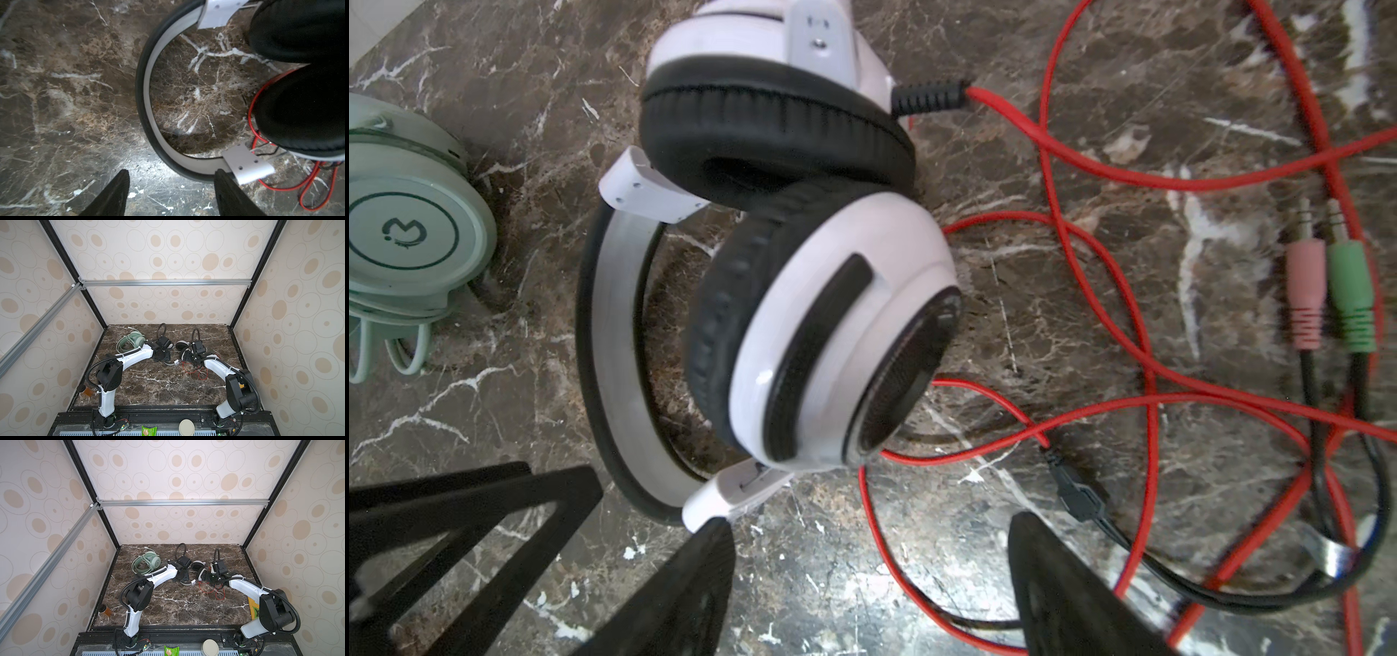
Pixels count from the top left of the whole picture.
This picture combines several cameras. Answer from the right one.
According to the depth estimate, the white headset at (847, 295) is 93 mm from the camera.
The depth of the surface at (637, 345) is 233 mm.
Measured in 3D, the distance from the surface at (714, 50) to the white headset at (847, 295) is 77 mm.
